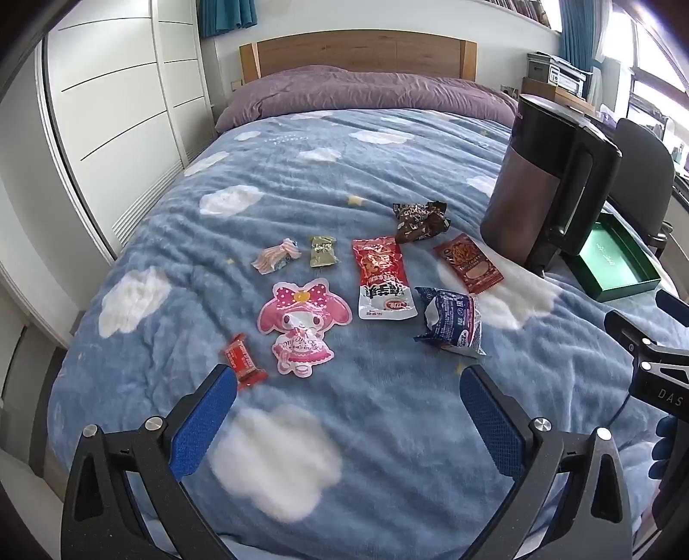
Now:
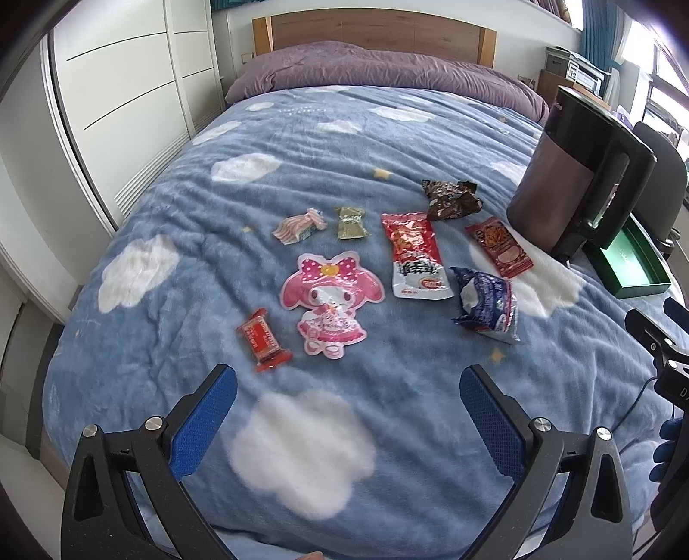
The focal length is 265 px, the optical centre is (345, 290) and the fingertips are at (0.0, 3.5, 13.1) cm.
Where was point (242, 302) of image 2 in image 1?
[225, 328]
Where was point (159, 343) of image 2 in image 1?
[153, 366]
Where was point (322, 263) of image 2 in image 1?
[295, 290]
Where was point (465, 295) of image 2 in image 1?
[428, 313]
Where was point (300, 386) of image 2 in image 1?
[274, 402]
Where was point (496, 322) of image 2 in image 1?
[458, 338]
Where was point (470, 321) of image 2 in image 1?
[431, 338]
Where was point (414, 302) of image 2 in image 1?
[379, 323]
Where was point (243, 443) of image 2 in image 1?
[224, 453]
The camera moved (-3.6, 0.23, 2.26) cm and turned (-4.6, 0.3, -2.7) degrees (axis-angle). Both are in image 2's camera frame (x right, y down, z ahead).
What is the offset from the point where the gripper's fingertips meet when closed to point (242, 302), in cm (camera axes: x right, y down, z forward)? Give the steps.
In image 1: (225, 328)
Lens distortion: too large to triangulate
Depth by eye ≈ 27.2 cm
Right of the camera ≈ -11.2 cm
Down from the camera ≈ 1.3 cm
From the fingertips = (right, down, depth) - fingertips = (-11.2, 1.3, 27.2) - (0.0, 3.5, 13.1) = (-11.2, -2.2, 14.1) cm
Is that point where the fingertips would close? no
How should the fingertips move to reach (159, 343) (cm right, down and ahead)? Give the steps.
In image 1: (153, 366)
Lens distortion: too large to triangulate
Depth by eye ≈ 25.0 cm
Right of the camera ≈ -21.9 cm
Down from the camera ≈ 6.2 cm
From the fingertips = (right, down, depth) - fingertips = (-21.9, 6.2, 25.0) - (0.0, 3.5, 13.1) = (-21.9, 2.7, 11.9) cm
Is that point where the fingertips would close? no
